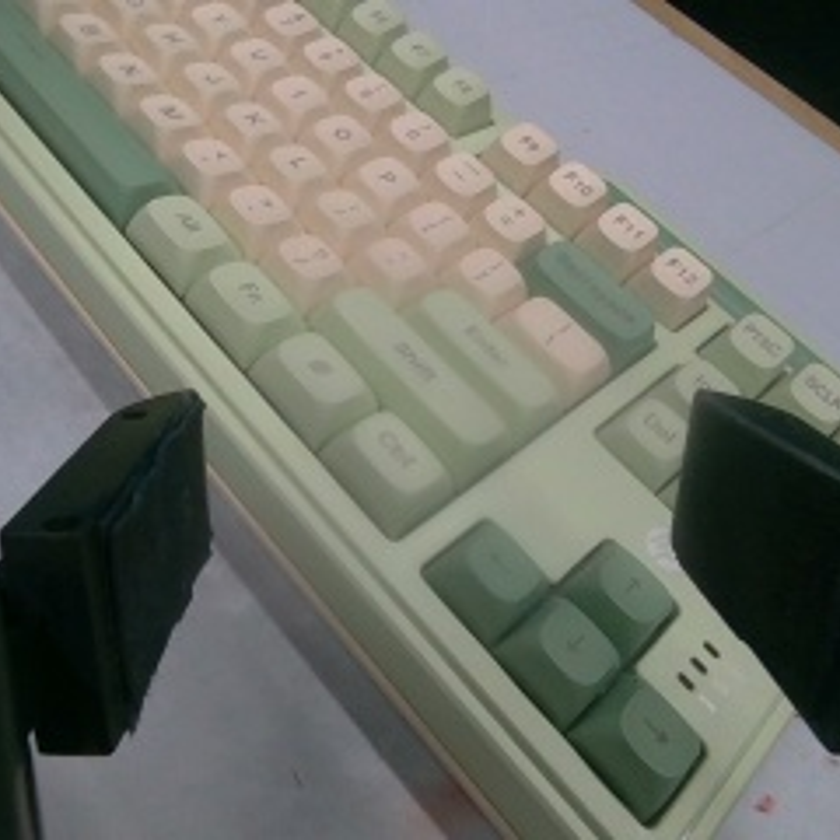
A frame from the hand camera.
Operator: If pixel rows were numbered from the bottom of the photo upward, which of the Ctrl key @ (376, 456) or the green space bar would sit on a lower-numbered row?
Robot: The Ctrl key
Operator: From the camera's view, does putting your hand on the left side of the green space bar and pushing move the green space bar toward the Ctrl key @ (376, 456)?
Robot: Yes
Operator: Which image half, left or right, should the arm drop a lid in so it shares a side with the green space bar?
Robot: Left
